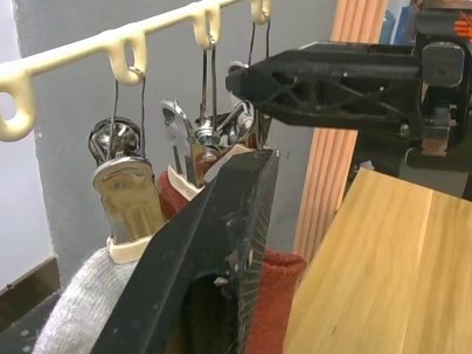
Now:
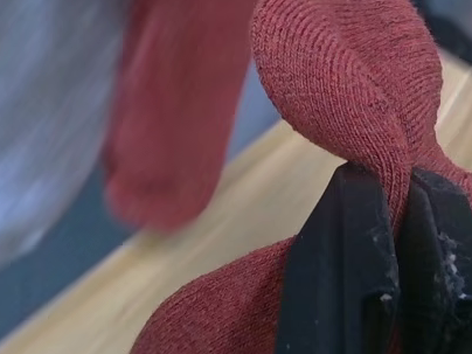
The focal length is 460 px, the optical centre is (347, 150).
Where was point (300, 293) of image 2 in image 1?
on the gripper
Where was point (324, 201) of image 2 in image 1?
on the gripper
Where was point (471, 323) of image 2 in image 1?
on the gripper
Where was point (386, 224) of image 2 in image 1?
on the gripper
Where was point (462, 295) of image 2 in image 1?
on the gripper
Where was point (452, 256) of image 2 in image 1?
on the gripper
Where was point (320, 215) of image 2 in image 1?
on the gripper
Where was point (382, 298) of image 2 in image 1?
on the gripper
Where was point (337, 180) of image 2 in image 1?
on the gripper
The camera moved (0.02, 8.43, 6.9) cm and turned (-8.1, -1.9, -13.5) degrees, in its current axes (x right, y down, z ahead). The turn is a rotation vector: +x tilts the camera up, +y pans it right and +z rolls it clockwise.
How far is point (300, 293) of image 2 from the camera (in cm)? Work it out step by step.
Same point in image 1: it moves with the camera, so can't triangulate
Estimated depth: about 6.3 cm
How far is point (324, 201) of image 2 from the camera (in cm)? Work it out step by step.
Same point in image 1: it moves with the camera, so can't triangulate
Estimated depth: about 8.3 cm
